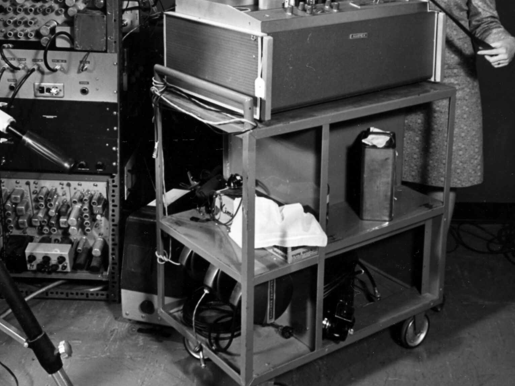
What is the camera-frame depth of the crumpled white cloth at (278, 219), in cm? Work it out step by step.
Opposite edges: (228, 234), (326, 234)
Actual size across the view ≈ 27.1 cm
Apparent size = 326 - 228 = 98 px
Focal length ≈ 780 px
Distance = focal length * actual size / apparent size = 780 * 27.1 / 98 = 215.7 cm
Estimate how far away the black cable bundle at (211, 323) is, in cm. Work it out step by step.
Opposite edges: (188, 296), (238, 336)
Actual size across the view ≈ 19.5 cm
Apparent size = sqrt((238 - 188)^2 + (336 - 296)^2) = 64 px
Distance = focal length * actual size / apparent size = 780 * 19.5 / 64 = 237.7 cm
